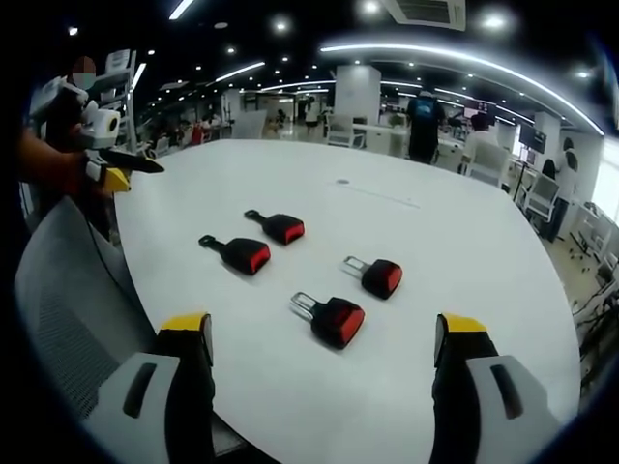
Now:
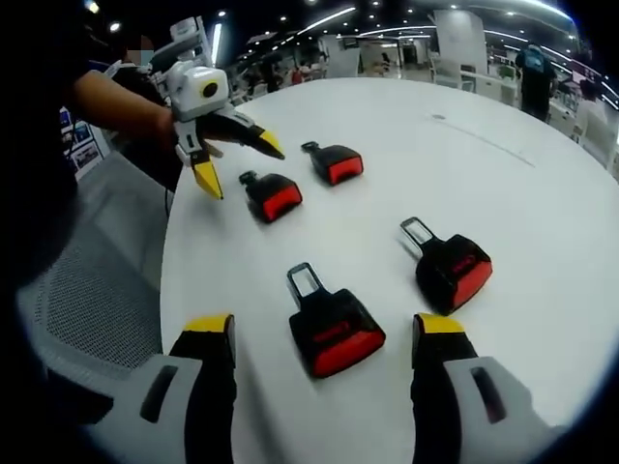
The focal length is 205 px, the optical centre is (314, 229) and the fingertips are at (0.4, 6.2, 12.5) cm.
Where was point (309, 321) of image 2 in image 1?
[324, 316]
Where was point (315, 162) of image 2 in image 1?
[266, 228]
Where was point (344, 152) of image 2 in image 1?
[288, 219]
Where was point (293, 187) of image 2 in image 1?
[265, 247]
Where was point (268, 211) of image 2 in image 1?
[252, 266]
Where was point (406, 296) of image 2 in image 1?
[361, 296]
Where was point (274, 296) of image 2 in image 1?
[283, 318]
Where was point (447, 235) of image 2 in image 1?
[372, 261]
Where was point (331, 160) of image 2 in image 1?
[283, 227]
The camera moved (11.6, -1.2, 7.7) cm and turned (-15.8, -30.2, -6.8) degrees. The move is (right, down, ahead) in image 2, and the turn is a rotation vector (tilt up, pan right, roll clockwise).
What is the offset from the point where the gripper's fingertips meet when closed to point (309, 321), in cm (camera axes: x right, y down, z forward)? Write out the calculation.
Match in image 1: (324, 316)
Lens distortion: small
With the camera's turn undone = (324, 316) rotated by (15.8, 30.2, 6.8) degrees = (432, 270)
Disparity in x = 432 − 309 = 123 px
Pixels from centre = 432 − 314 = 118 px
Depth = (focal length × move right − pixels from centre × move ahead) / disparity = (205 × 11.6 − 118 × 7.7) / 123 = (2378 − 908.6) / 123 = 1469.4 / 123 = 11.9 cm
Right of the camera ≈ -0.3 cm
Down from the camera ≈ 5.8 cm
Offset = (right, down, depth) − fingertips = (-0.3, 5.8, 11.9) − (0.4, 6.2, 12.5) = (-0.7, -0.4, -0.6) cm
Between the fingers? yes
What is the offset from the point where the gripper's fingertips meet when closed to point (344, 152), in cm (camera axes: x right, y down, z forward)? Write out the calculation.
Match in image 1: (288, 219)
Lens distortion: small
With the camera's turn undone = (288, 219) rotated by (15.8, 30.2, 6.8) degrees = (409, 159)
Disparity in x = 409 − 344 = 65 px
Pixels from centre = 409 − 314 = 95 px
Depth = (focal length × move right − pixels from centre × move ahead) / disparity = (205 × 11.6 − 95 × 7.7) / 65 = (2378 − 731.5) / 65 = 1646.5 / 65 = 25.3 cm
Right of the camera ≈ 4.0 cm
Down from the camera ≈ -10.2 cm
Offset = (right, down, depth) − fingertips = (4.0, -10.2, 25.3) − (0.4, 6.2, 12.5) = (3.6, -16.4, 12.8) cm
Between the fingers? no
